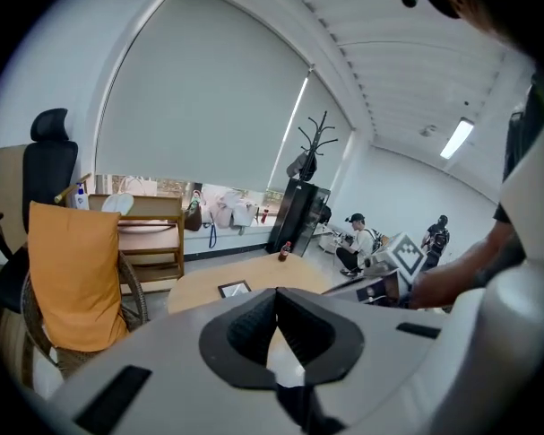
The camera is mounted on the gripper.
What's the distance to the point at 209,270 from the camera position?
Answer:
67.7 cm.
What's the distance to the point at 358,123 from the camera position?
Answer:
222.5 cm.
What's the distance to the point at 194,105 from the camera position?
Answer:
81.6 cm.
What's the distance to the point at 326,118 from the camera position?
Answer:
178.6 cm.
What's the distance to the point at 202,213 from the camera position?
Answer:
115.0 cm.
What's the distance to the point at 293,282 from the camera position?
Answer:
81.8 cm.
